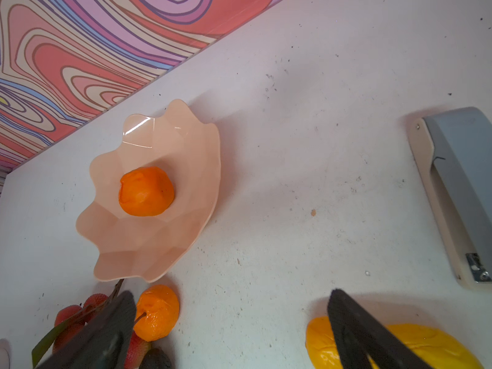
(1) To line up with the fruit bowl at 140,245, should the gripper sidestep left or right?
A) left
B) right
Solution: A)
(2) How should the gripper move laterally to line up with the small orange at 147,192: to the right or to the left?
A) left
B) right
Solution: A)
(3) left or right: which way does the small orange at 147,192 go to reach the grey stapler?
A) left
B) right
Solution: B)
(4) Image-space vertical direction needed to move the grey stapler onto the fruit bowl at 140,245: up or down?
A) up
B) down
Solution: B)
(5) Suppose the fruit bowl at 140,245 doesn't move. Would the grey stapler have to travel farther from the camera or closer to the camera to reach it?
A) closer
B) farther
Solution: B)
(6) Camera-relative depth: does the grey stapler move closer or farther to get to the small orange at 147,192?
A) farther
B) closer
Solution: A)
